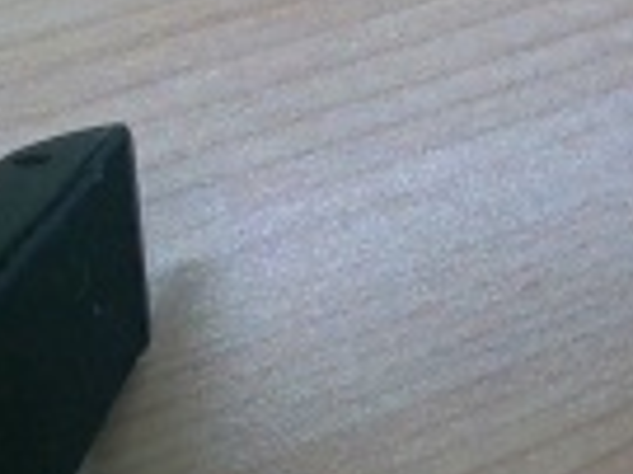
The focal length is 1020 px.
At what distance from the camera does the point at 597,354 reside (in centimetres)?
10.5

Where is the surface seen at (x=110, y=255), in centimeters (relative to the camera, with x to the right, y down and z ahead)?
(-1.7, 0.1, 8.8)

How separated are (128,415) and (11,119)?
0.038 m

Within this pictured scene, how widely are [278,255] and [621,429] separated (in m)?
0.040

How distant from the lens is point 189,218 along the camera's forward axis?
4.54 inches

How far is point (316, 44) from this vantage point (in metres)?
0.122

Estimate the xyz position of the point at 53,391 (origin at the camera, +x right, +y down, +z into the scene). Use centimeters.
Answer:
(-1.9, 1.1, 7.9)

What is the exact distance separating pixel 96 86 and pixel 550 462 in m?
0.067

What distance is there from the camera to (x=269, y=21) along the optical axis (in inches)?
4.87

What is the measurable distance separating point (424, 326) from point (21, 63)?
5.8 cm

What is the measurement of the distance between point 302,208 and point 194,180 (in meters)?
0.013

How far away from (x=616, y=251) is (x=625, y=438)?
0.066 ft

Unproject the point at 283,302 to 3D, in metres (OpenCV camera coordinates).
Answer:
(-0.003, 0.007, 0.111)

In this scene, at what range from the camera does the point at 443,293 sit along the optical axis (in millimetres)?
110

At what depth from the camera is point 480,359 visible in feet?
0.349

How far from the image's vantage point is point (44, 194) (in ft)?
0.263

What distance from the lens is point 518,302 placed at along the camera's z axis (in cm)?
10.8

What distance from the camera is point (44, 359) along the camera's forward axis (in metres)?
0.078
